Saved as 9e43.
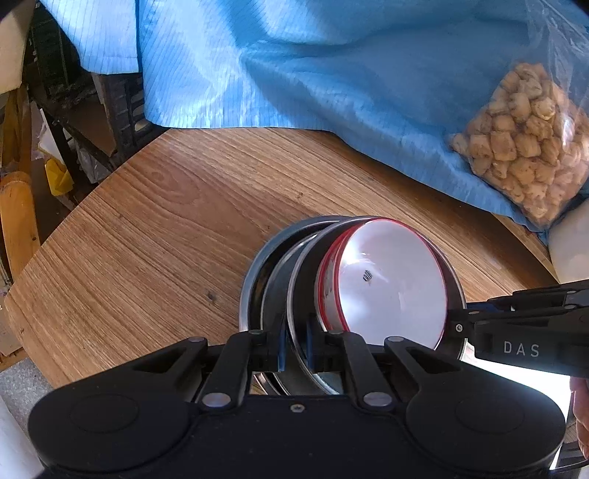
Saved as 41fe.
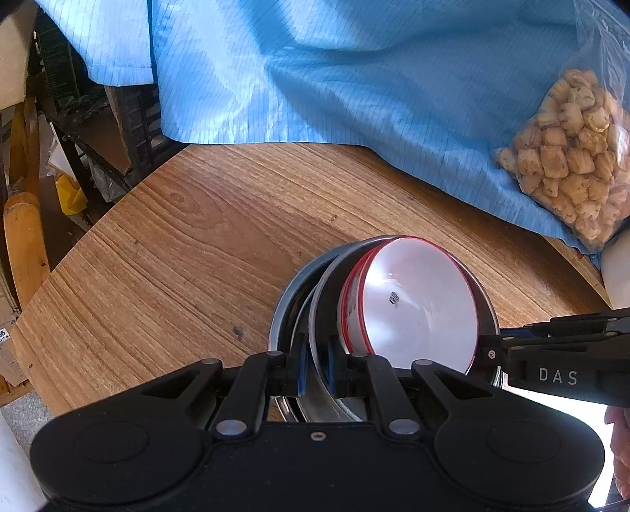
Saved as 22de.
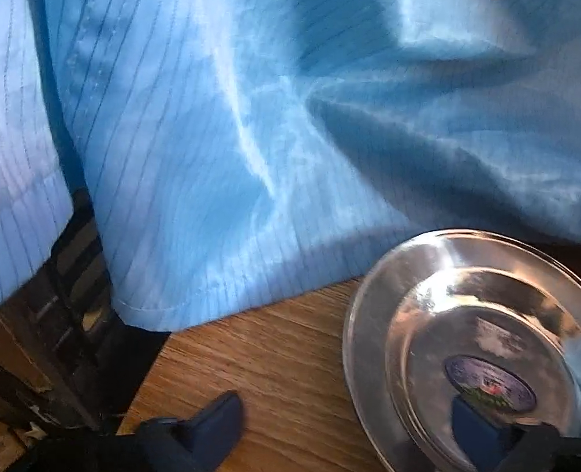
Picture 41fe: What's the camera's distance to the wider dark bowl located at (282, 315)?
17.1 cm
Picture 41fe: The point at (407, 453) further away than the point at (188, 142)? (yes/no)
no
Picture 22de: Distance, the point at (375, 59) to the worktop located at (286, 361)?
14.1 cm
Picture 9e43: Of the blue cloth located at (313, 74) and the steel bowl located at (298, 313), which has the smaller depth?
the steel bowl
